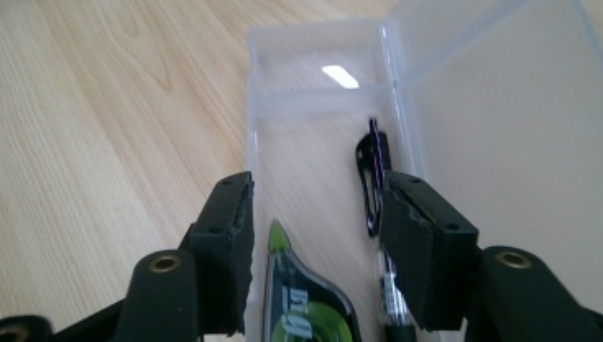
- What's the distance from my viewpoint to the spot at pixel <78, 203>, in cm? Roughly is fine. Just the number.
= 18
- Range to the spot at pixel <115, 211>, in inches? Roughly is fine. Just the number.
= 7
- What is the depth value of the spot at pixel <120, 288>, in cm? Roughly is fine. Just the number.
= 16
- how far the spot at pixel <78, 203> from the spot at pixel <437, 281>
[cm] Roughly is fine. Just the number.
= 18
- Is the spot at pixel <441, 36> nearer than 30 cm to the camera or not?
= Yes
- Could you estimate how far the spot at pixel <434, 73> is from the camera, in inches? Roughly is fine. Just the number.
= 8
